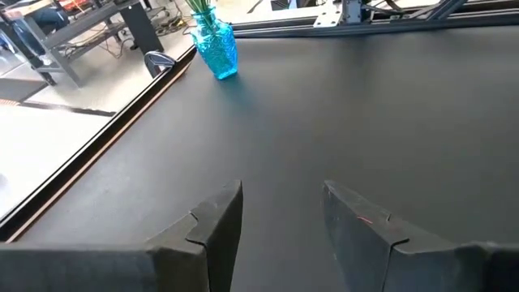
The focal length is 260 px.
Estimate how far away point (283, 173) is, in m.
0.323
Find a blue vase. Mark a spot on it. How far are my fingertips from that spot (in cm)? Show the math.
Where the fingertips would meet: pixel (285, 194), depth: about 11.0 cm
Blue vase: pixel (213, 36), depth: about 46.7 cm
Ahead = object depth - fingertip depth = 46.7 - 11.0 = 35.7 cm
Right of the fingertips: about -9.5 cm
Down from the fingertips: about -21.8 cm
Total distance = sqrt(ahead^2 + right^2 + down^2) = sqrt(35.7^2 + (-9.5)^2 + (-21.8)^2) = 42.9 cm
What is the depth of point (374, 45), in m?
0.487
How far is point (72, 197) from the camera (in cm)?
38.6
